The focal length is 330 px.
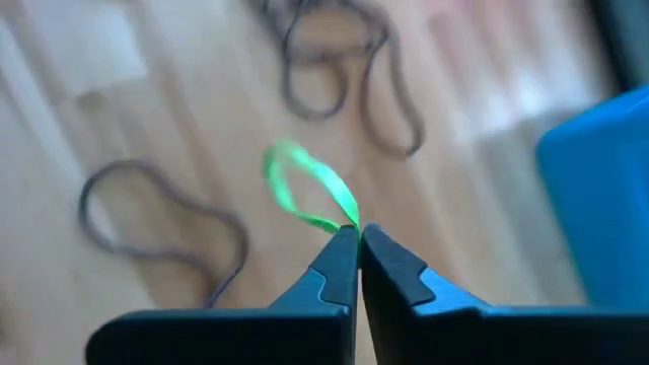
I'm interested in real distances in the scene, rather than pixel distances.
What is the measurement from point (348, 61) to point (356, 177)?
0.07 meters

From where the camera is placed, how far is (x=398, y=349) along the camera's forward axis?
6.6cm

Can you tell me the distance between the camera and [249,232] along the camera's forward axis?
17.3 centimetres

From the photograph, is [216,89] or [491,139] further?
[491,139]

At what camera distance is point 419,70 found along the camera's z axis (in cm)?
22.6

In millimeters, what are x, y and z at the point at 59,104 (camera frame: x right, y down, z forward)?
(-123, -35, 147)

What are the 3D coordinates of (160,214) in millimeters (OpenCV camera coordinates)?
(-82, 16, 158)

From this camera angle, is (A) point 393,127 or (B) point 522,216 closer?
(A) point 393,127

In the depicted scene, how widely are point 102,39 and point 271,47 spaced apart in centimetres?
8.2

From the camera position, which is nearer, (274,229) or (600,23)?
(274,229)

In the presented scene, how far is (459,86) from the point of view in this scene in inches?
9.39

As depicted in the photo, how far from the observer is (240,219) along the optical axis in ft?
0.56

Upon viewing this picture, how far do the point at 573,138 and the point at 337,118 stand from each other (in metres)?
0.17

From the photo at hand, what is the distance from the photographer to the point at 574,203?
0.25 m

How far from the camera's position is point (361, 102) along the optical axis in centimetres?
20.6

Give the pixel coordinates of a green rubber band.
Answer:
(304, 188)

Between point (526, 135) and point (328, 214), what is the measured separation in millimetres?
181

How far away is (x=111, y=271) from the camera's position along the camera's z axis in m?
0.15
